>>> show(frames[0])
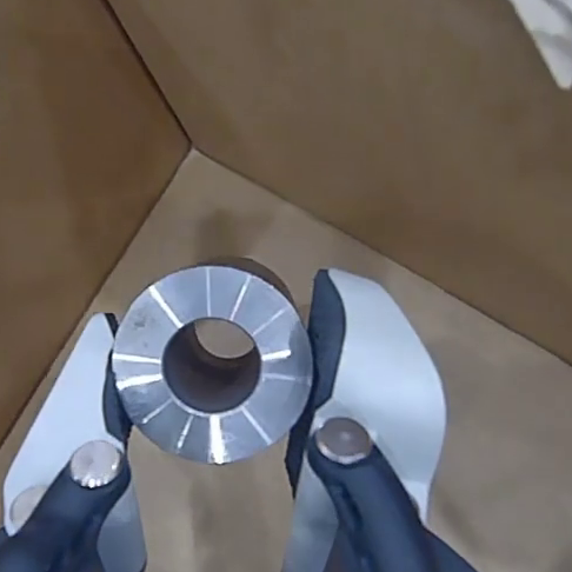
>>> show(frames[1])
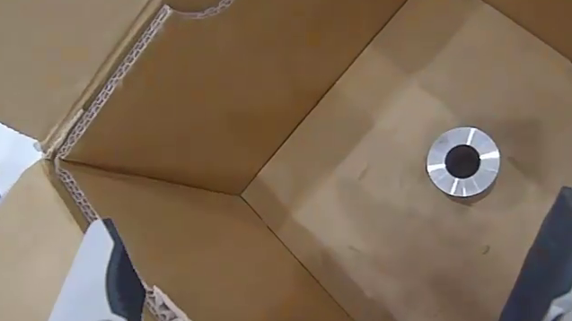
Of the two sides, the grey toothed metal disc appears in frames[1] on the right.
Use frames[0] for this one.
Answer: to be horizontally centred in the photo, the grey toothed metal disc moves right.
